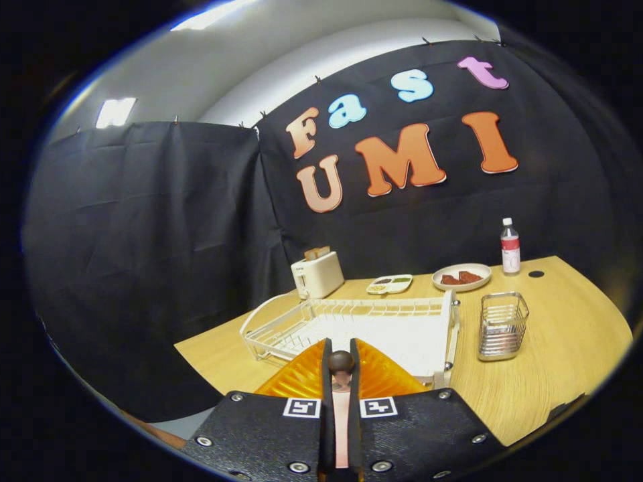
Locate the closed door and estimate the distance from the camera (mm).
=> No closed door in view.
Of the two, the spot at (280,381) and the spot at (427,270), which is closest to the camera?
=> spot at (280,381)
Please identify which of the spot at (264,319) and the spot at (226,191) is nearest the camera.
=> spot at (264,319)
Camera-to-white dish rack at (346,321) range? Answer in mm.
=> 509
